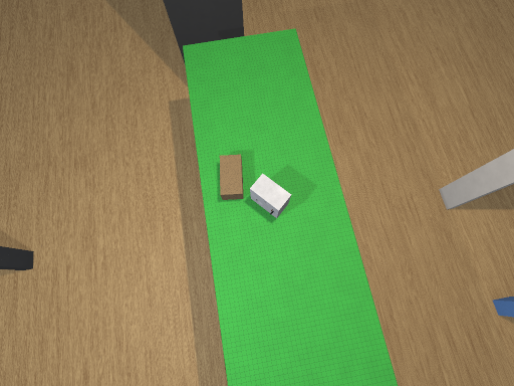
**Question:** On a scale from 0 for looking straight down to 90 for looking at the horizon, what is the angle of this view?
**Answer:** 18 deg.

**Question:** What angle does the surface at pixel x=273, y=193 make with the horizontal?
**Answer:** 0 deg.

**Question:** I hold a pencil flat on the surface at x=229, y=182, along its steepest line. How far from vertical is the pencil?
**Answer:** 90 deg.

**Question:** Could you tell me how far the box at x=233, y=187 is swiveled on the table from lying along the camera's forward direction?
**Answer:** 1 deg.

